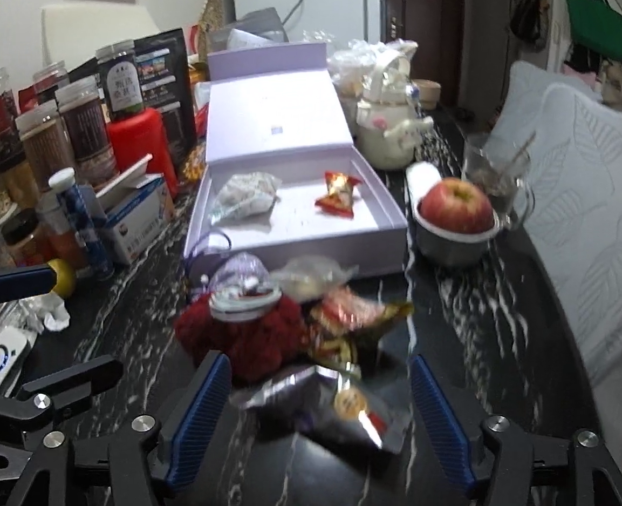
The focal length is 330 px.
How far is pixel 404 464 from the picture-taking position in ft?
0.64

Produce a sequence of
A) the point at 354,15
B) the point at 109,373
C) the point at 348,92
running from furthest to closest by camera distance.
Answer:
1. the point at 354,15
2. the point at 348,92
3. the point at 109,373

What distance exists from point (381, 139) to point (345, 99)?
0.550 feet

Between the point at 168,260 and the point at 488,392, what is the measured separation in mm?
377

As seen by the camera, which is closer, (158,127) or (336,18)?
(158,127)

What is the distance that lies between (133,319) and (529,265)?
46.1 centimetres

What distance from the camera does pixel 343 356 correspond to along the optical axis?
0.23 meters

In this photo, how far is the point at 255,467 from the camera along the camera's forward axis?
199 millimetres

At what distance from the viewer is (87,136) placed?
1.093ft

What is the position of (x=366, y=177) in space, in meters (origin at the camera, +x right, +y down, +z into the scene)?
(0.074, -0.102, 0.437)

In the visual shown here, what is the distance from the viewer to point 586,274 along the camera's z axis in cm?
35.2

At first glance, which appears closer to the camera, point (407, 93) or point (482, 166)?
point (482, 166)

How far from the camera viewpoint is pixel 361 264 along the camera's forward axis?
33.5cm

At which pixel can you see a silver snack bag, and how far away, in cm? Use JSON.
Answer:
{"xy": [328, 406], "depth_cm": 20.2}

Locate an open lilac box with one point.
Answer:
(328,250)

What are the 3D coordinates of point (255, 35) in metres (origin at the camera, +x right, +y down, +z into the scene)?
(-0.127, -0.492, 0.627)

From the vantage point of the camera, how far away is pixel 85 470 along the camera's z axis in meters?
0.06

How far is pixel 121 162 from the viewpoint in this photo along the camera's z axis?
0.41 metres

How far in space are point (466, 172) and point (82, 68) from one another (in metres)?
0.62
